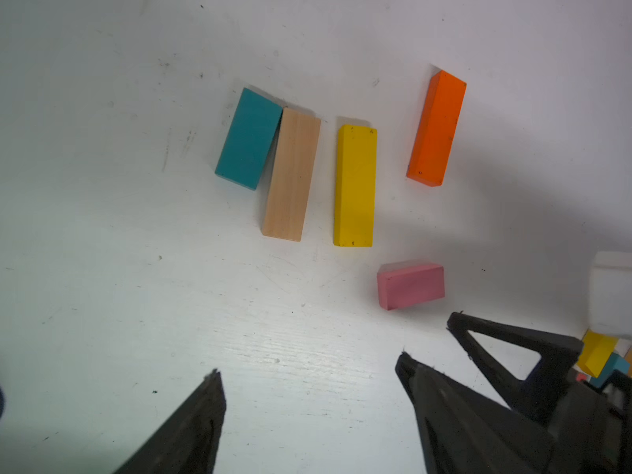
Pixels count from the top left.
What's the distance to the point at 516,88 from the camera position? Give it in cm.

25.6 centimeters.

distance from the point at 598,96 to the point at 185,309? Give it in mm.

464 millimeters.

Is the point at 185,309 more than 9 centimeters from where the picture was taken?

Yep.

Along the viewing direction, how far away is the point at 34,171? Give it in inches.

6.7 inches.

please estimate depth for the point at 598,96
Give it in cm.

28.3 centimeters.

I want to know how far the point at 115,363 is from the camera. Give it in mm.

189 millimeters.

